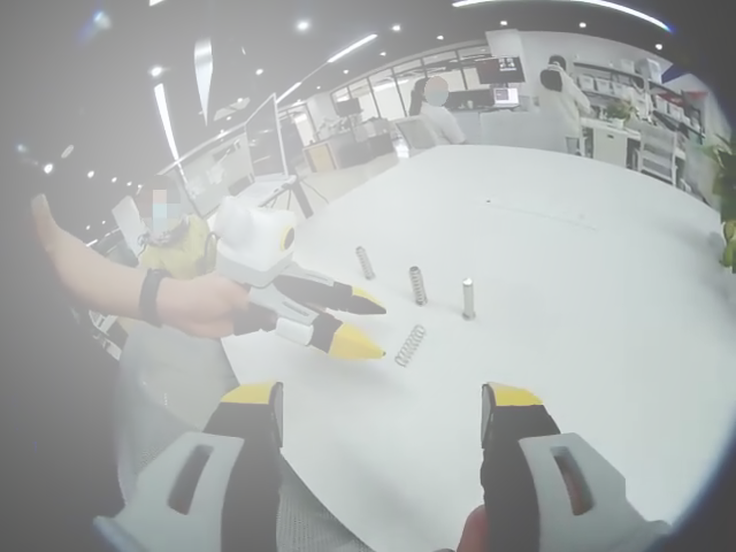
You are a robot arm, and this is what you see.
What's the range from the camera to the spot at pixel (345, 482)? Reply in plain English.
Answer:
The distance from the camera to the spot at pixel (345, 482) comes out to 172 mm.
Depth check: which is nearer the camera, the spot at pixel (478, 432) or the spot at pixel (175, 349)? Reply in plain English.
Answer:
Looking at the spot at pixel (478, 432) and the spot at pixel (175, 349), what sits nearer the lens is the spot at pixel (478, 432).
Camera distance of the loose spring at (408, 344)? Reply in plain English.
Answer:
From the lens, the loose spring at (408, 344) is about 280 mm away.
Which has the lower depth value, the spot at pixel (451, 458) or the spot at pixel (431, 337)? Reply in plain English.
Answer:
In the depth comparison of the spot at pixel (451, 458) and the spot at pixel (431, 337), the closer one is the spot at pixel (451, 458).
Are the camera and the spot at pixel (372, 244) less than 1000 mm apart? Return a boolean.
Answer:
True
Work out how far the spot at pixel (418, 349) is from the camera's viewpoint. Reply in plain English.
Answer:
The range from the camera to the spot at pixel (418, 349) is 271 mm.
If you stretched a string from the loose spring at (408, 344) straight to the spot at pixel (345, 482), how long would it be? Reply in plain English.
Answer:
The distance of the loose spring at (408, 344) from the spot at pixel (345, 482) is about 172 mm.
